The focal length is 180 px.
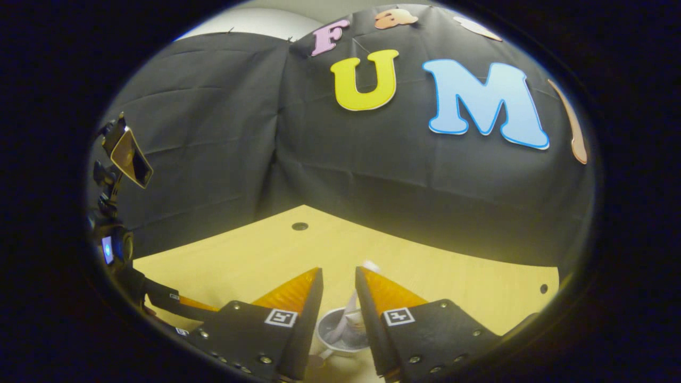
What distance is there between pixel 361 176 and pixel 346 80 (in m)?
0.476

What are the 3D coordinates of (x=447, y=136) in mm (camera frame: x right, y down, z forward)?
(288, -182, 370)

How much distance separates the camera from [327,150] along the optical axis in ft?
2.263

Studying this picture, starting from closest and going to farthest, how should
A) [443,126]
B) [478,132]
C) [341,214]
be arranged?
[478,132], [443,126], [341,214]

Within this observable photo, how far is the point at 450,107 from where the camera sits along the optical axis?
334mm

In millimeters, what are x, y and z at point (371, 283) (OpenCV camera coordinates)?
(22, 71, 108)

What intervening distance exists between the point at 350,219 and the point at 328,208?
0.415ft

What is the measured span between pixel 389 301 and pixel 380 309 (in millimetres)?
11

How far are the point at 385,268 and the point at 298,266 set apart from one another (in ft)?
0.667

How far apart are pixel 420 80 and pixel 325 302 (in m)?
0.699

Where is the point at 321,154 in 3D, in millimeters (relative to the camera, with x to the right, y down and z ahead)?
(-82, -207, 718)

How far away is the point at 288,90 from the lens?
0.787 meters

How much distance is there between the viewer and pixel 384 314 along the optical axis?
0.062m

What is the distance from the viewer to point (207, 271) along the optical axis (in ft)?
0.966

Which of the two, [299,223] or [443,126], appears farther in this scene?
[299,223]

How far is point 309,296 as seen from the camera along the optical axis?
0.295 feet

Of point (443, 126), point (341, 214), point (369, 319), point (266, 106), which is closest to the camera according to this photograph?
point (369, 319)

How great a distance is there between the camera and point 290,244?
45.1 cm

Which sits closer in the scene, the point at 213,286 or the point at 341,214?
the point at 213,286

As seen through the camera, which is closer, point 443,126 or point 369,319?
point 369,319

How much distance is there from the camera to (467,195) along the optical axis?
1.186 feet

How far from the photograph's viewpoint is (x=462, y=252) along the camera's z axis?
1.278 ft

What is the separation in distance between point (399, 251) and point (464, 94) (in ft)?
1.730
